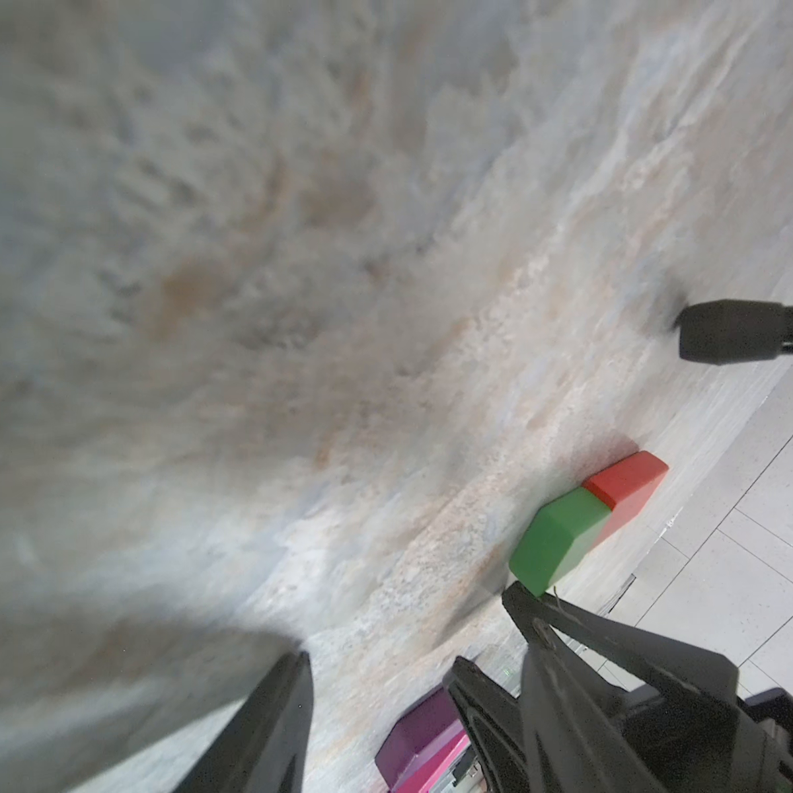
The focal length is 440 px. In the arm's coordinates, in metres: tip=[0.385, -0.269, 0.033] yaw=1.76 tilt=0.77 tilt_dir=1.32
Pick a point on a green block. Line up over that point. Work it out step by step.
Green block: pixel (565, 527)
Spot straight below the gripper: (370, 601)
Offset right in the image ~ 0.070 m
Offset up in the image ~ -0.028 m, ignoring height (the point only appears above the landing spot because of the viewpoint)
Image right, in the arm's axes = (cos(yaw), sin(yaw)) = (cos(1.76), sin(1.76)) = (-0.188, 0.982)
Image up, in the arm's axes = (-sin(yaw), cos(yaw)) = (-0.982, -0.188)
Move = offset right * image right + offset up * image up = 0.070 * (-0.188, 0.982) + (-0.028) * (-0.982, -0.188) = (0.014, 0.074) m
New position = tip + move = (0.385, -0.269) + (0.014, 0.074) = (0.399, -0.195) m
Length of the move = sqrt(0.014**2 + 0.074**2) = 0.075 m
Lined up to begin with (within 0.02 m)? 0.075 >= 0.02, so no
